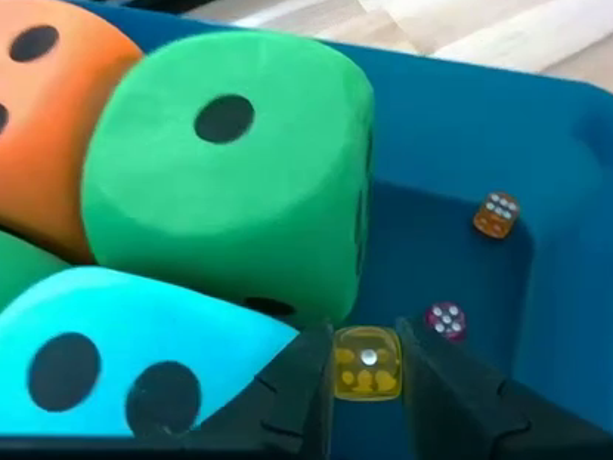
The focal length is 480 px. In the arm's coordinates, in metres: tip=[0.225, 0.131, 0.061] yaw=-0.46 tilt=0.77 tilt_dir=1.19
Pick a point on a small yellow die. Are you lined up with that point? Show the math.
Small yellow die: at (365, 364)
Going straight down, the gripper lands at: (367, 334)
Offset right in the picture ≈ 0.000 m
Offset up in the picture ≈ -0.008 m
Picture right, in the arm's axes = (cos(yaw), sin(yaw)) = (cos(-0.46), sin(-0.46)) = (0.896, -0.444)
Picture up, in the arm's axes = (-sin(yaw), cos(yaw)) = (0.444, 0.896)
Move = offset right · picture right + offset up · picture up = 0.000 · (0.896, -0.444) + (-0.008) · (0.444, 0.896) = (-0.004, -0.007) m
Goal = tip + move = (0.225, 0.131) + (-0.004, -0.007) = (0.221, 0.124) m
Length of the move = √((-0.004)² + (-0.007)²) = 0.008 m
Lined up (within 0.02 m)? 0.008 < 0.02, so yes
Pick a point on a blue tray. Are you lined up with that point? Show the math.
Blue tray: at (584, 203)
Going straight down, the gripper lands at: (367, 334)
Offset right in the picture ≈ 0.078 m
Offset up in the picture ≈ 0.055 m
Picture right, in the arm's axes = (cos(yaw), sin(yaw)) = (cos(-0.46), sin(-0.46)) = (0.896, -0.444)
Picture up, in the arm's axes = (-sin(yaw), cos(yaw)) = (0.444, 0.896)
Move = offset right · picture right + offset up · picture up = 0.078 · (0.896, -0.444) + 0.055 · (0.444, 0.896) = (0.094, 0.015) m
Goal = tip + move = (0.225, 0.131) + (0.094, 0.015) = (0.319, 0.146) m
Length of the move = √(0.094² + 0.015²) = 0.095 m
Lined up (within 0.02 m)? 0.095 ≥ 0.02, so no
